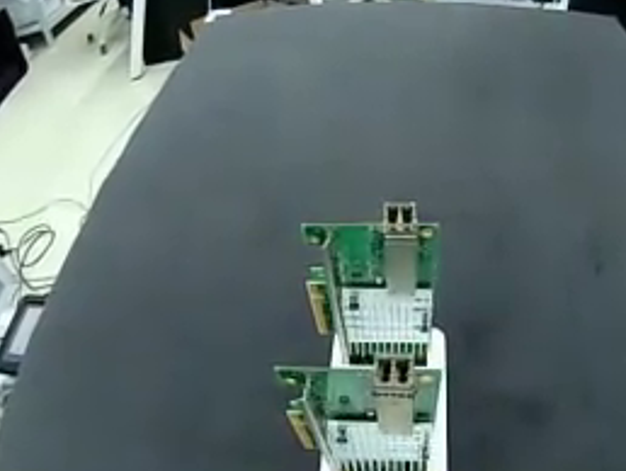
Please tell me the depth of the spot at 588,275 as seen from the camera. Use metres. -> I'd estimate 0.362 m.
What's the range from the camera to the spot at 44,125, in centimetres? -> Roughly 232.5 cm from the viewpoint.
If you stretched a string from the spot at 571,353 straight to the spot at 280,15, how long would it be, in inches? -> Roughly 26.3 in.
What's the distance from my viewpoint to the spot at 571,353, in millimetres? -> It's 321 mm away.
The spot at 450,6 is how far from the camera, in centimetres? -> Maybe 71.8 cm.
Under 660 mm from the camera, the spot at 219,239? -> Yes
